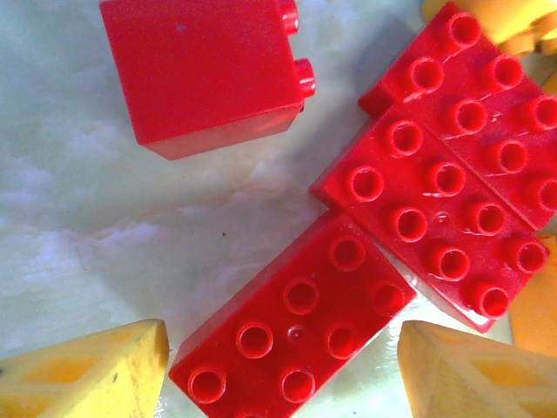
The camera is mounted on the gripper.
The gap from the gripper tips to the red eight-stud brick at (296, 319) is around 0.8 centimetres.
